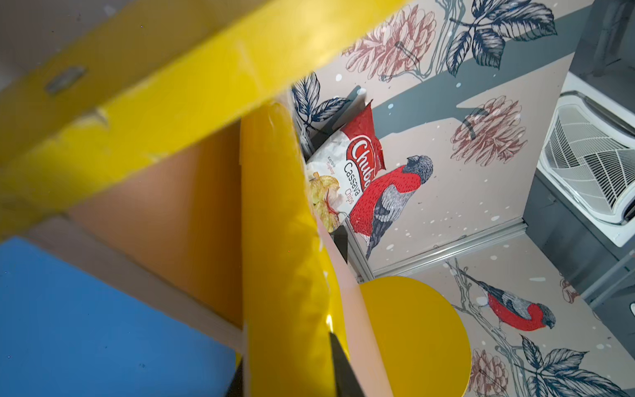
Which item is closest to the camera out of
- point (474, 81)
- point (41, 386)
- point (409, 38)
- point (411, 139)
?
point (41, 386)

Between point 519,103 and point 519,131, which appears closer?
point 519,103

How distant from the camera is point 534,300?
88.1 cm

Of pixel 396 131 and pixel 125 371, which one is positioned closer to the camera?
pixel 125 371

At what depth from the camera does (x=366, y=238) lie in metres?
0.88

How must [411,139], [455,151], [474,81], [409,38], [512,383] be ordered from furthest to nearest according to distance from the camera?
1. [512,383]
2. [455,151]
3. [411,139]
4. [474,81]
5. [409,38]

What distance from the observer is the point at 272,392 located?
63 millimetres

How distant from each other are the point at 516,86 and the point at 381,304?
48.2cm

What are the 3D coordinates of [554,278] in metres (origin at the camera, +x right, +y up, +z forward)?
(0.681, -0.216, 0.892)

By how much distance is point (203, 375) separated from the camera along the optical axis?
43.8 cm

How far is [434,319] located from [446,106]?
37.3 centimetres

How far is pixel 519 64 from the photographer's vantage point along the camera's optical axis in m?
0.55

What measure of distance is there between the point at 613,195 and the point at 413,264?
6.528ft

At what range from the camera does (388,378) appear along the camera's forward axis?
447 mm

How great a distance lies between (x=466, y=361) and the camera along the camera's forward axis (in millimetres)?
425

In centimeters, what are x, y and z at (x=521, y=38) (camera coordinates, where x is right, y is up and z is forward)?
(34.7, 25.9, 50.4)

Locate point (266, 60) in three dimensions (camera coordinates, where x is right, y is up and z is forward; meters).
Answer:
(-0.009, 0.023, 0.048)

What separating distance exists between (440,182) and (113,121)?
31.25 inches

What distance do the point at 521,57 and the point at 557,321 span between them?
690mm

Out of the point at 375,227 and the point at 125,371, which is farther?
the point at 375,227

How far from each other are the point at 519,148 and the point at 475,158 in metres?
0.12

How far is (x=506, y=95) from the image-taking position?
0.60 m

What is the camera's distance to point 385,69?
18.63 inches
